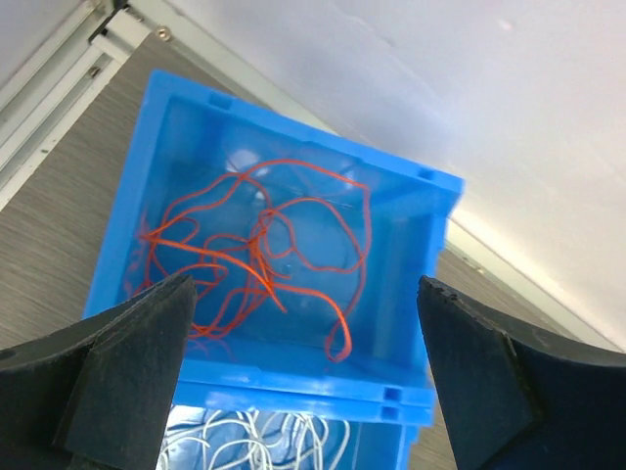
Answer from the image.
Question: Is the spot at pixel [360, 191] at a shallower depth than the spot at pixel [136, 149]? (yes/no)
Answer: no

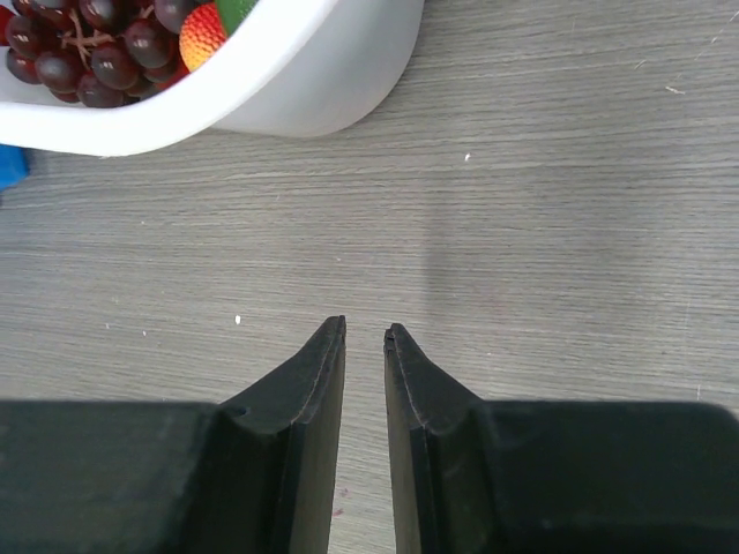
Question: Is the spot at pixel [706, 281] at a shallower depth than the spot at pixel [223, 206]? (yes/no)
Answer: yes

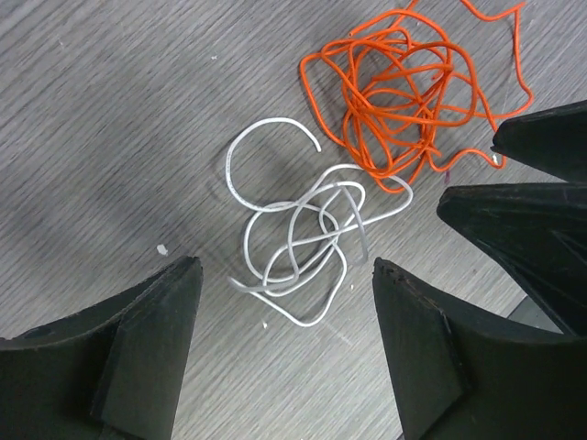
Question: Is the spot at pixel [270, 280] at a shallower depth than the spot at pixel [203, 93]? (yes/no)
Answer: no

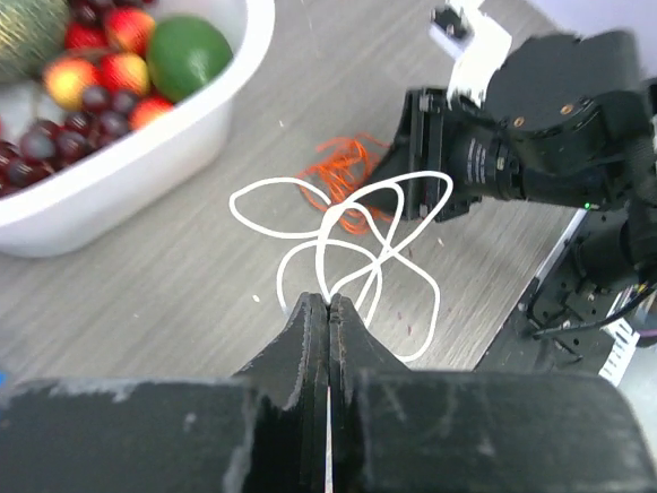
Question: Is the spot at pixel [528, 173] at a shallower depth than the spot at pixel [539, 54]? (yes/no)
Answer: no

